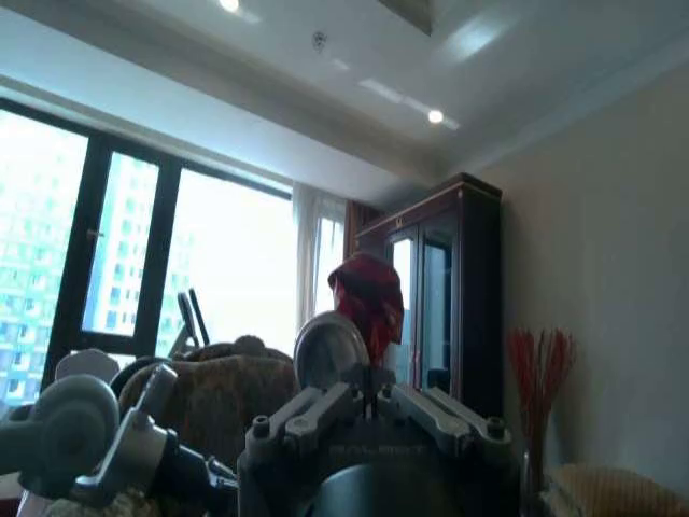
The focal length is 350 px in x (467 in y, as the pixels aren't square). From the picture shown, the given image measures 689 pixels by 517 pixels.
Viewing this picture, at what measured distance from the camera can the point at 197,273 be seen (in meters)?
2.79

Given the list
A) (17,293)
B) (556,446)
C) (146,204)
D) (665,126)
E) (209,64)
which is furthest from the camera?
(146,204)

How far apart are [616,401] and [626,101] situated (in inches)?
39.42

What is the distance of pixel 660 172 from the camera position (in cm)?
142.6

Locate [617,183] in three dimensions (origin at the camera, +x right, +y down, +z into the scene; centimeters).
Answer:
(120.5, -26.3, 155.8)

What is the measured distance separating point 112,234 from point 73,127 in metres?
0.62

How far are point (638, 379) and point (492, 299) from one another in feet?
2.29

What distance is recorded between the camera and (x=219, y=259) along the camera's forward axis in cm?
287.2

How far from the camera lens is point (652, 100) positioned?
1.49 metres

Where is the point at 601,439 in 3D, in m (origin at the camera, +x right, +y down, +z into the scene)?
(1.084, 0.574, 1.488)

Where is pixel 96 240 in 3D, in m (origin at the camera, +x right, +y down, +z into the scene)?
(-1.838, -0.116, 2.522)

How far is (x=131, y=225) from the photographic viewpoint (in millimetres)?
2645

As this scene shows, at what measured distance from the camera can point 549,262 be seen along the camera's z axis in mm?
1787

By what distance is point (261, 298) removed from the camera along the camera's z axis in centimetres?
293.9

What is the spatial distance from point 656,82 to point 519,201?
0.68 metres

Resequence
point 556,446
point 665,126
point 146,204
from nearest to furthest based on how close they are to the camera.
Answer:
1. point 665,126
2. point 556,446
3. point 146,204

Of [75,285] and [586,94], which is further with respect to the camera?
[75,285]

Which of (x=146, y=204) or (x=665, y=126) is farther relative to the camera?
(x=146, y=204)

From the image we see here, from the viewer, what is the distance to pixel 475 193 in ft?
6.54

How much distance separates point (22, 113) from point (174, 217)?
3.477 ft

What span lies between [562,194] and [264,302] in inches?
86.88

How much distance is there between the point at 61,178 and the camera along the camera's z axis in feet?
8.04

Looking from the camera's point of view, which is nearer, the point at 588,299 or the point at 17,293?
the point at 588,299
